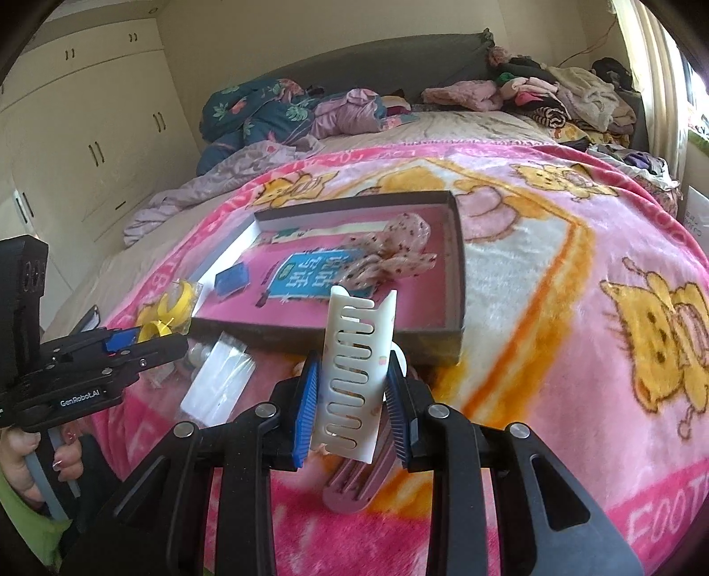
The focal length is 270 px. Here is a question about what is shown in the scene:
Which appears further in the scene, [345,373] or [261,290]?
[261,290]

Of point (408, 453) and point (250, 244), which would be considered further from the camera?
point (250, 244)

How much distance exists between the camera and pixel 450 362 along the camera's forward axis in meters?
0.181

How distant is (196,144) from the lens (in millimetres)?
2335

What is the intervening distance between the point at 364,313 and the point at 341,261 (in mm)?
200

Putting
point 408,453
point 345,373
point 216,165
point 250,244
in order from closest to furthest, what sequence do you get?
point 408,453 → point 345,373 → point 250,244 → point 216,165

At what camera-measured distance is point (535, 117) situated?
1.028 meters

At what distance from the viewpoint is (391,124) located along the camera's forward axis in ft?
3.650

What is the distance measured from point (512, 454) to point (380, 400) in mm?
59

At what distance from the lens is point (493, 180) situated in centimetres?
41.4

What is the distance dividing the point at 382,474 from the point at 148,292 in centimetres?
49.4

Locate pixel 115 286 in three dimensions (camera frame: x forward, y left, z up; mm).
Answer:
(537, 655, 8)

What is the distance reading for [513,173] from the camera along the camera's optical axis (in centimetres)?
42.9

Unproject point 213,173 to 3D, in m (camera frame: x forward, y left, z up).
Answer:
(1.001, 0.613, 0.500)

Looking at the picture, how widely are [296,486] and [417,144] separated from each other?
31.64 inches

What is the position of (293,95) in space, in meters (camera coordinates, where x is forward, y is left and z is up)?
(1.187, 0.325, 1.046)

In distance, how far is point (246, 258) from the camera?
37.2 cm

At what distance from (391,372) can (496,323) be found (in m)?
0.139

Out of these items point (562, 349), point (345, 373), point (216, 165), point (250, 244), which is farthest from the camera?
point (216, 165)

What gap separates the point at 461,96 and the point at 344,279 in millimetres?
1570

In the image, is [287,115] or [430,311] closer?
[430,311]

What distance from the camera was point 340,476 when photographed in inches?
5.49

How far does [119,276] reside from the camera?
0.585 meters
